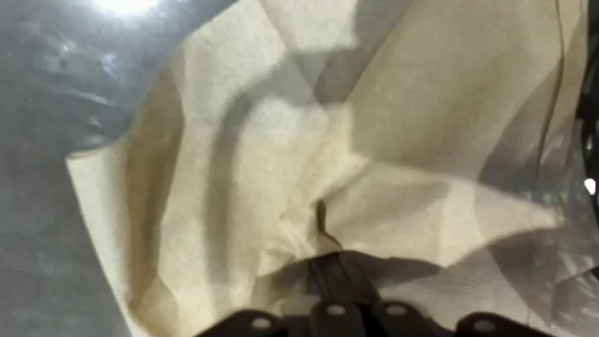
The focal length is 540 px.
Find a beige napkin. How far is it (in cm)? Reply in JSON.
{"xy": [353, 124], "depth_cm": 15.2}
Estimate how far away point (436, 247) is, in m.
0.165
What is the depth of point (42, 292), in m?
0.191
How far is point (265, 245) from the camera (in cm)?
16.8
